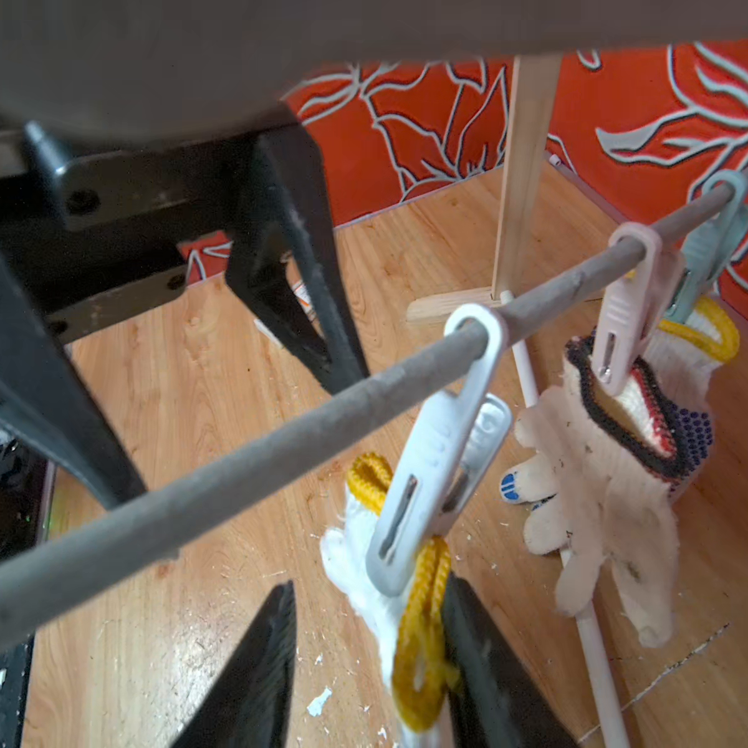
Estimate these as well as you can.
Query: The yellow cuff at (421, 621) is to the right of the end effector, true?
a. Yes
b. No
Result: a
